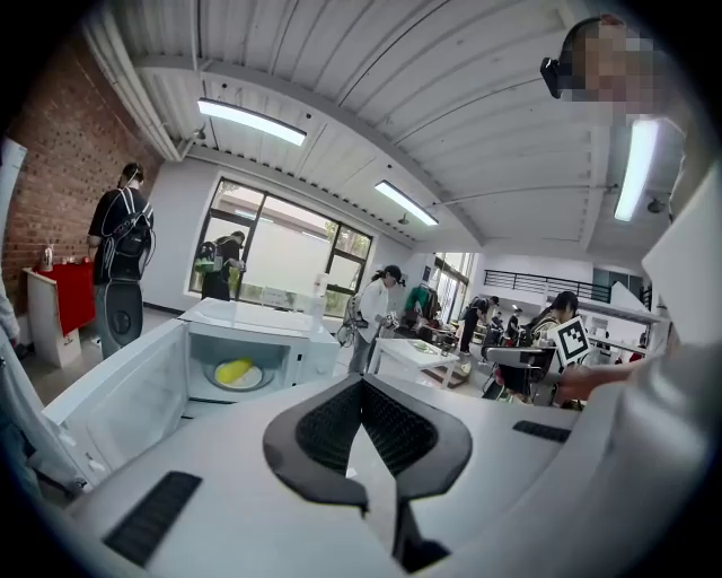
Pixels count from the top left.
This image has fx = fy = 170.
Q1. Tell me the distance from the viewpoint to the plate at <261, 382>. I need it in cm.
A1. That's 49 cm.

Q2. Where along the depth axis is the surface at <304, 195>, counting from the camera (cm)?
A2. Roughly 309 cm.

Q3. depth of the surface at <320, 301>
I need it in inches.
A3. Depth: 125 in.

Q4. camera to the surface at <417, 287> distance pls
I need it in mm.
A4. Estimated at 4859 mm.

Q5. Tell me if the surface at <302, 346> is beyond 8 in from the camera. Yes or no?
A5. Yes

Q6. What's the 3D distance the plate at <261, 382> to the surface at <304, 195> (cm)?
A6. ~350 cm

